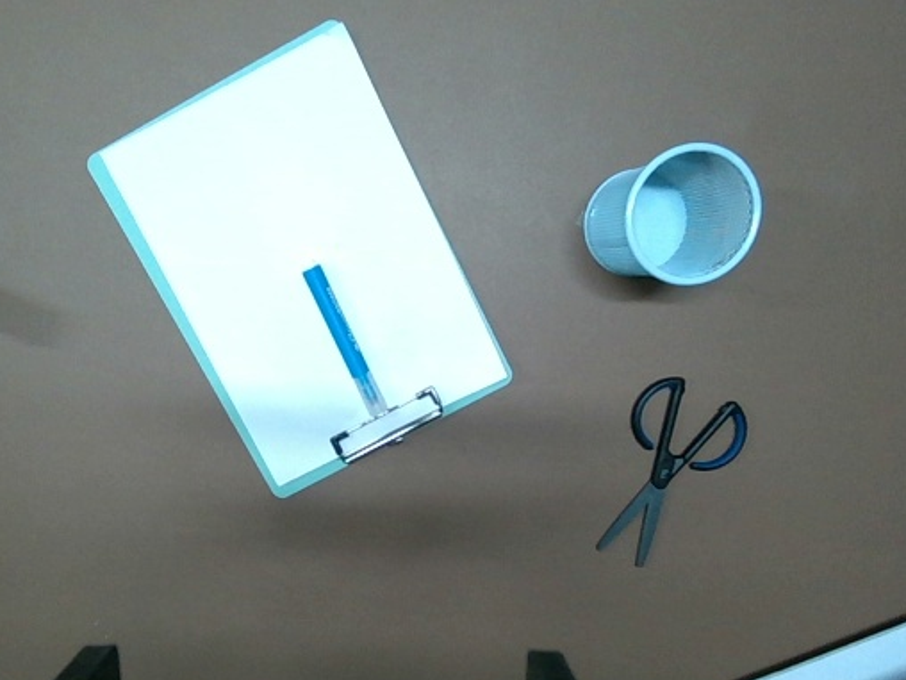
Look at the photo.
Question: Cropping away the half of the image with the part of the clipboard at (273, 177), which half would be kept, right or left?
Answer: Right.

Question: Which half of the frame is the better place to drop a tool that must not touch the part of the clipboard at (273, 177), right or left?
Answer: Right.

